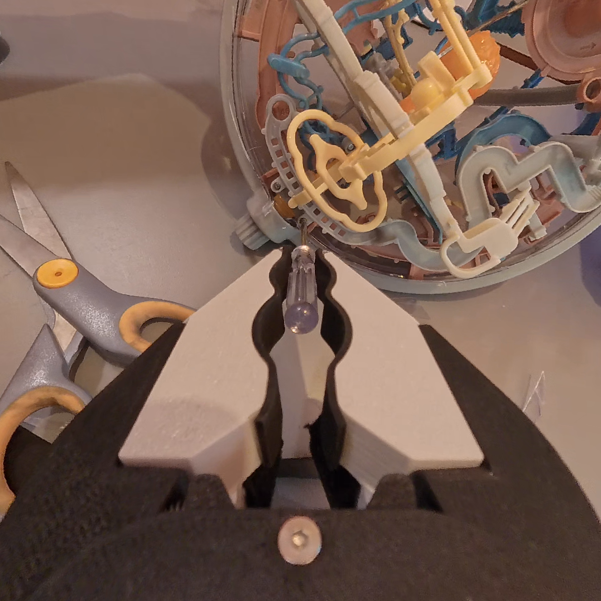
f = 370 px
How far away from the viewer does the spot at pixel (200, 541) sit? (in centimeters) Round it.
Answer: approx. 5 cm
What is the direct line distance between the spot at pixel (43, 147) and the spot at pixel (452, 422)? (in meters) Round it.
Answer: approx. 0.27 m
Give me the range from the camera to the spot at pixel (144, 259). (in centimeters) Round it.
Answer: approx. 20 cm
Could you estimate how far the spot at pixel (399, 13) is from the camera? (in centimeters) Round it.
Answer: approx. 14 cm
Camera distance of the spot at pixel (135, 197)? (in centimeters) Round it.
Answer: approx. 22 cm
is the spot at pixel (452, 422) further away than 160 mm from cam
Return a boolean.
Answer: false
